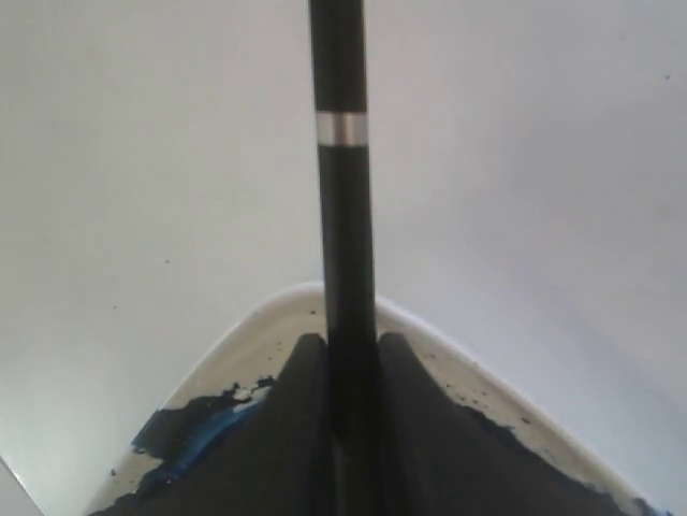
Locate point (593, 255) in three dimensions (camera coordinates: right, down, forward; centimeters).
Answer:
(6.2, 0.5, 13.2)

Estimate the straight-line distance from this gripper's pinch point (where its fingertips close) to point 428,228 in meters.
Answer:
0.050

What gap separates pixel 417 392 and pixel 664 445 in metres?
0.086

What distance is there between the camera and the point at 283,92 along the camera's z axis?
0.514 ft

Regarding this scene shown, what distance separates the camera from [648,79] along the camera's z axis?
119 millimetres

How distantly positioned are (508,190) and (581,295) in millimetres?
32

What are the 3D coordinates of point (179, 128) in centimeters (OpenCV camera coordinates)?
(-5.4, -3.5, 17.5)

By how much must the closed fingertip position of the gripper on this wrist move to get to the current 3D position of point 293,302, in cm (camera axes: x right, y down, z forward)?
(-1.7, -1.2, 4.7)

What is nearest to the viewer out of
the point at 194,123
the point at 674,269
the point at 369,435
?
the point at 369,435

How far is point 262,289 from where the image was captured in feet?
0.576

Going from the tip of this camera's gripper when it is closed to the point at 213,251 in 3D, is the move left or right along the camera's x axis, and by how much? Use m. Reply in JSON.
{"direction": "left", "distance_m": 0.046}

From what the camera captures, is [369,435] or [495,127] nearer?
[369,435]

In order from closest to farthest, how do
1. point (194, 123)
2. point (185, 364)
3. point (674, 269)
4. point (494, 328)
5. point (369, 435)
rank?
1. point (369, 435)
2. point (674, 269)
3. point (494, 328)
4. point (194, 123)
5. point (185, 364)

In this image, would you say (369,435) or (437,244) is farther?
(437,244)

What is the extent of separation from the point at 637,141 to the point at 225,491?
0.371ft

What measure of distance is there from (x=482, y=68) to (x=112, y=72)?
0.409ft

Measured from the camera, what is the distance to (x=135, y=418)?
0.708ft

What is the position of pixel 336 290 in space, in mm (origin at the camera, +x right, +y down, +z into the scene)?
(-1, 10, 99)

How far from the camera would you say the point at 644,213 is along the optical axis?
125 millimetres

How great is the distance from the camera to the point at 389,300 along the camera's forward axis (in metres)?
0.157

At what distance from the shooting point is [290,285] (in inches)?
6.69

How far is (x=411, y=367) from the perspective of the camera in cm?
10.0

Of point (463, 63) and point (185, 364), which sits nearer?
point (463, 63)

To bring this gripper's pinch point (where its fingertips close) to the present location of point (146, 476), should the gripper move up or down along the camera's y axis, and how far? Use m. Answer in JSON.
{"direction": "down", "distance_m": 0.057}

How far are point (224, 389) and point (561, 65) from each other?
0.138 m

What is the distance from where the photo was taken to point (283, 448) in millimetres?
76

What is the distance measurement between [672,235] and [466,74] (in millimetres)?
62
